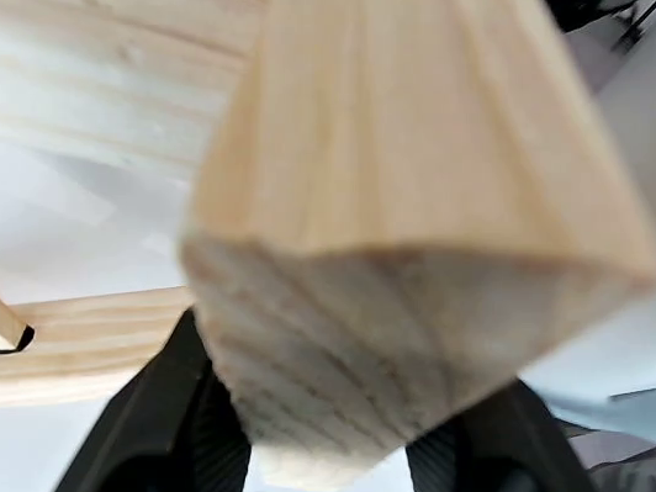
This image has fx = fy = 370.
Q: Depth estimate for point (509, 57), please. [m]
A: 0.057 m
Q: Depth estimate for point (455, 296), please. [m]
A: 0.045 m
Q: Depth estimate for point (543, 191), please. [m]
A: 0.048 m
Q: Depth estimate for point (329, 213), please. [m]
A: 0.044 m
Q: Depth estimate for point (503, 183), please. [m]
A: 0.048 m
Q: Depth estimate for point (202, 248), please. [m]
A: 0.044 m
Q: Work out how far point (474, 310) is from the camera's viewpoint. [m]
A: 0.046 m
